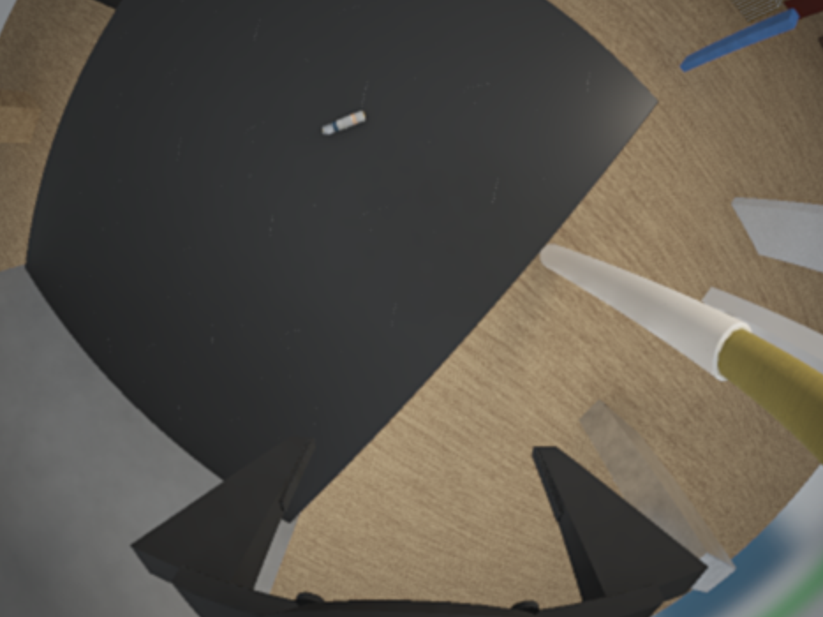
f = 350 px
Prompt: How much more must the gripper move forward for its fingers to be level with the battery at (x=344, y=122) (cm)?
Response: 25.1 centimetres

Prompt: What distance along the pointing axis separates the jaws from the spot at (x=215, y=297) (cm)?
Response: 26.8 centimetres

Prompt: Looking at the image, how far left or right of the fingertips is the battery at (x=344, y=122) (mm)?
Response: Left 85 millimetres

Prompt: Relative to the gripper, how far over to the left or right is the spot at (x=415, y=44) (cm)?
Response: Left 1.5 centimetres

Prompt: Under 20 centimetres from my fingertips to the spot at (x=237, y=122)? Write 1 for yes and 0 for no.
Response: 0

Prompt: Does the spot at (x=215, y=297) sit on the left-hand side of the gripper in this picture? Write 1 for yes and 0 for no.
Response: 1

